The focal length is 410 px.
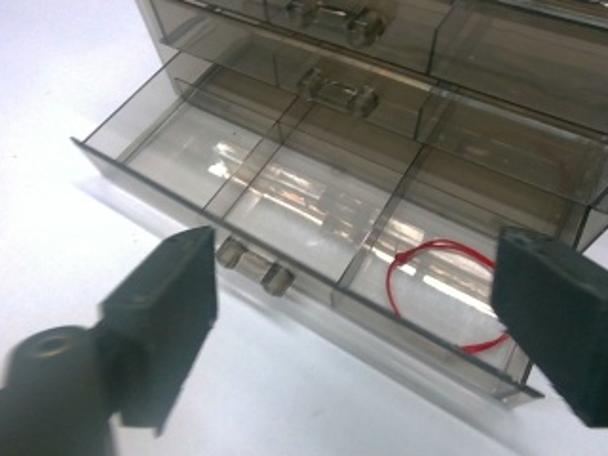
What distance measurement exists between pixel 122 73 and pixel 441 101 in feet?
0.72

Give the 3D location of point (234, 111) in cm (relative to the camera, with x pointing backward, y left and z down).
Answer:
(-23.5, 3.9, -6.6)

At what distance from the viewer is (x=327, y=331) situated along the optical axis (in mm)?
175

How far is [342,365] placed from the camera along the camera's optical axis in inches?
6.59

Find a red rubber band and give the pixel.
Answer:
(447, 295)

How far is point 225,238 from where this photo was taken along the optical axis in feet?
0.60

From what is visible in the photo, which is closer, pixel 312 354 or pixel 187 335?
pixel 187 335

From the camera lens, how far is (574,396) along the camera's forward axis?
0.229 feet

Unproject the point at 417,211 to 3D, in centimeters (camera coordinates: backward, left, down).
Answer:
(-20.0, -5.5, -0.8)

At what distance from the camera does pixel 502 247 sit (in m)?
0.09

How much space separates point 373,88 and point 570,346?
0.12 meters

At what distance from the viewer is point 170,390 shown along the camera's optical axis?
0.237 feet

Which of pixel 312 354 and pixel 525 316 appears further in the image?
pixel 312 354

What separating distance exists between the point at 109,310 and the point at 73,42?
0.31 m

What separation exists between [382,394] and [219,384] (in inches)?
2.57

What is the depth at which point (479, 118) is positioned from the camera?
149 millimetres

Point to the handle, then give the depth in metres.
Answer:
(253, 266), 0.175 metres

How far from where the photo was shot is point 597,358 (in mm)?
66

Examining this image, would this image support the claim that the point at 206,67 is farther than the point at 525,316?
Yes
